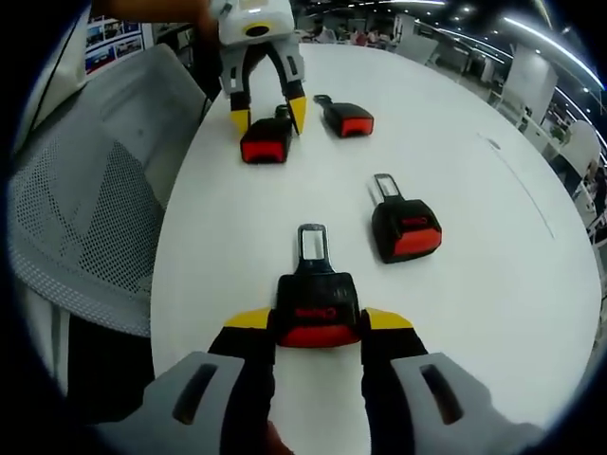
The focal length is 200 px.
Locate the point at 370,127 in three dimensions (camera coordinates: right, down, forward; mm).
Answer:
(81, -135, 238)

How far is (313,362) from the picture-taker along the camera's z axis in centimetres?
11.1

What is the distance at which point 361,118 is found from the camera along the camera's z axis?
22.4 cm

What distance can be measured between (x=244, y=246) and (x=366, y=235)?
10.3cm

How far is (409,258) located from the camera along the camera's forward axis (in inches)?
5.77

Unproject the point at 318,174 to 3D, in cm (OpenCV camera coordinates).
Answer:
(0.9, -5.7, 21.1)

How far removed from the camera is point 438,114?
1.139ft

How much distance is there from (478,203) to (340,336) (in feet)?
0.830

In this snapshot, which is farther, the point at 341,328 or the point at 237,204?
the point at 237,204

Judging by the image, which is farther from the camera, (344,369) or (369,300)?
(369,300)

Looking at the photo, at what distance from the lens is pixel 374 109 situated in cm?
31.9

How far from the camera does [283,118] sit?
22.3 centimetres

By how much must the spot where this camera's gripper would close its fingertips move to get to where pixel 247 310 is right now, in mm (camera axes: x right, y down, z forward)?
(-48, -3, 4)

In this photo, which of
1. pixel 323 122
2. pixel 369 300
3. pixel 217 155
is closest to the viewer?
pixel 369 300

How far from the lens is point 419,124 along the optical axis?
0.306 m

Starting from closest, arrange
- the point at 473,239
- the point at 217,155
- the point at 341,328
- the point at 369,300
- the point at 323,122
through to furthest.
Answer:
the point at 341,328, the point at 369,300, the point at 473,239, the point at 217,155, the point at 323,122

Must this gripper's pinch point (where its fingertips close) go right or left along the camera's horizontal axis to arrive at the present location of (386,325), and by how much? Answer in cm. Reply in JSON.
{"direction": "right", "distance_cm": 3.3}

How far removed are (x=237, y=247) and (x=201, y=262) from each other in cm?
3.4

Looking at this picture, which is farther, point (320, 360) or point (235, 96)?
point (235, 96)

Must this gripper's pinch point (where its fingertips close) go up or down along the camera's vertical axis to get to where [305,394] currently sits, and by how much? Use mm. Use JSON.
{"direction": "down", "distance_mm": 46}

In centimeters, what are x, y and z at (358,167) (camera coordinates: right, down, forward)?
(5.7, -7.0, 22.2)

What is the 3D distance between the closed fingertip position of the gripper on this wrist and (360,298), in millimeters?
37

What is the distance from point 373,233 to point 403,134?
219 mm

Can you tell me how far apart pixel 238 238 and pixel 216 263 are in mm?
28

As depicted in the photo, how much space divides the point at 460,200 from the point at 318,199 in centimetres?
18.4

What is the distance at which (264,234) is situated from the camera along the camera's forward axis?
166 mm

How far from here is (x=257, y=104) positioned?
12.61 inches
